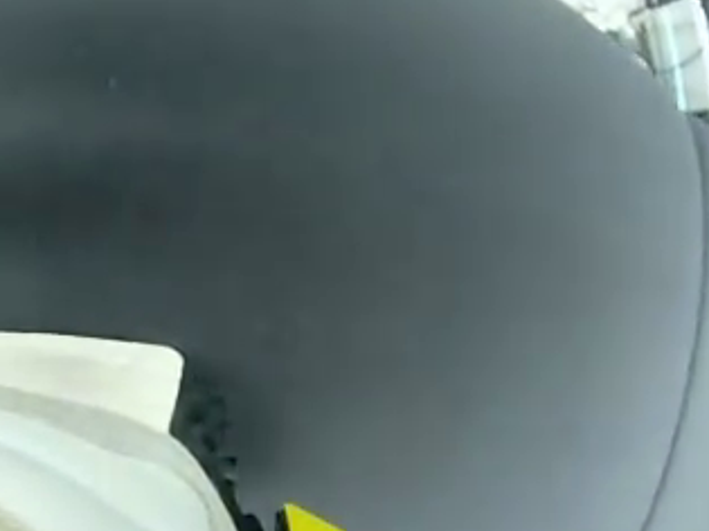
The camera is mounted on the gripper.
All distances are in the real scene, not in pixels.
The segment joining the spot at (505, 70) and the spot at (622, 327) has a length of 12.5 cm.
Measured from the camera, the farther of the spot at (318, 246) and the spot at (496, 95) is the spot at (496, 95).
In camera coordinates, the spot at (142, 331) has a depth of 12.4 cm.
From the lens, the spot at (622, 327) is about 20.2 cm away.
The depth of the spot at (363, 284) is 14.9 cm.
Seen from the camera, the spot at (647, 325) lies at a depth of 21.2 cm.
